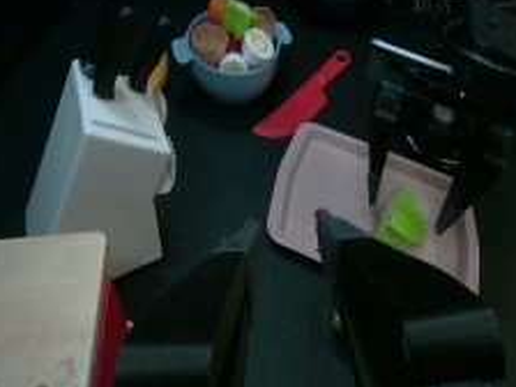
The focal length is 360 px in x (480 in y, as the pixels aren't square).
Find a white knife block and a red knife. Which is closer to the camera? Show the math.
White knife block: pixel (102, 167), depth: about 23.9 cm
Red knife: pixel (305, 93), depth: about 46.2 cm
Depths: 23.9 < 46.2
Closer: white knife block
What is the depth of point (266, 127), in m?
0.424
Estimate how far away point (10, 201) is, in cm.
33.8
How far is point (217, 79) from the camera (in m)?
0.395
